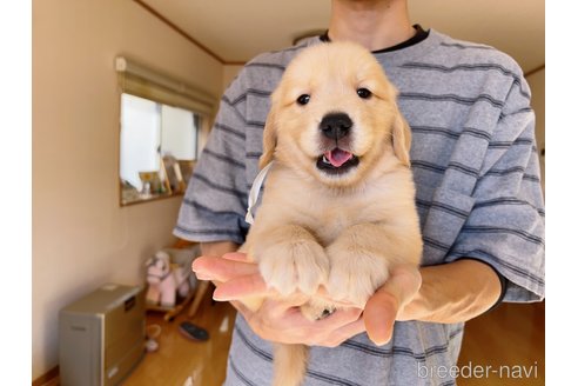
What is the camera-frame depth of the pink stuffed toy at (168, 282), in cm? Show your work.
Edge pixels: (165, 250), (165, 308)
Real span across the line of sight: about 27.5 cm
Span in pixels = 308 - 250 = 58 px
Focal length: about 390 px
Distance from the camera = focal length * real span / span in pixels = 390 * 27.5 / 58 = 184.9 cm
